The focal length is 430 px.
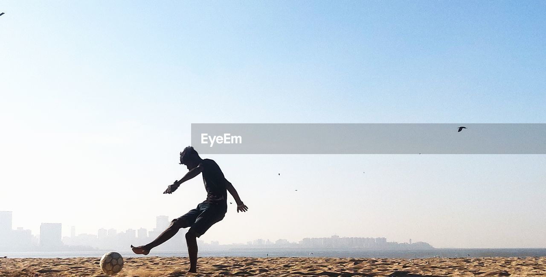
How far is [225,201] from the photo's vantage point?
8289 mm

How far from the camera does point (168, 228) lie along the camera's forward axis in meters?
7.95

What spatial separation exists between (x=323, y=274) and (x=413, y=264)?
3573 millimetres

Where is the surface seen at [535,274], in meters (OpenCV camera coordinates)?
(5.43, 2.80, 8.80)

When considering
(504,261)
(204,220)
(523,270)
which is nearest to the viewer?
(204,220)

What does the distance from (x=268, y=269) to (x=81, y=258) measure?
8.54m

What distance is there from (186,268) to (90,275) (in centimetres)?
197

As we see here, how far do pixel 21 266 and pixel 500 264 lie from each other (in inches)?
488

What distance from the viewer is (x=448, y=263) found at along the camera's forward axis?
38.0 feet

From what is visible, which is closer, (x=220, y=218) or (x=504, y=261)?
(x=220, y=218)

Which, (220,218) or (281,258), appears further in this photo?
(281,258)

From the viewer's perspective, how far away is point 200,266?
10.5m

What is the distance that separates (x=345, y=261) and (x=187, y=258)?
492cm

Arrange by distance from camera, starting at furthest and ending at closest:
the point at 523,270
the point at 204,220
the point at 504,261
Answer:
1. the point at 504,261
2. the point at 523,270
3. the point at 204,220

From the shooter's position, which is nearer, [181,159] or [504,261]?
[181,159]

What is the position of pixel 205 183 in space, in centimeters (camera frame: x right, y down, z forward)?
(-131, 87, 830)

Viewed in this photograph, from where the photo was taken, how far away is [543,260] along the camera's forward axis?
508 inches

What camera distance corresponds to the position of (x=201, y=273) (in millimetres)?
8422

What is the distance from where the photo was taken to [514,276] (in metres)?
8.34

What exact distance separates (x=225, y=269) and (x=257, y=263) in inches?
73.5

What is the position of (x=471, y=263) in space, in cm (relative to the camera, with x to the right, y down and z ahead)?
(561, 351, 1200)

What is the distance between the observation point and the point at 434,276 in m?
8.30

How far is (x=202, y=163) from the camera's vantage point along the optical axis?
8289 mm
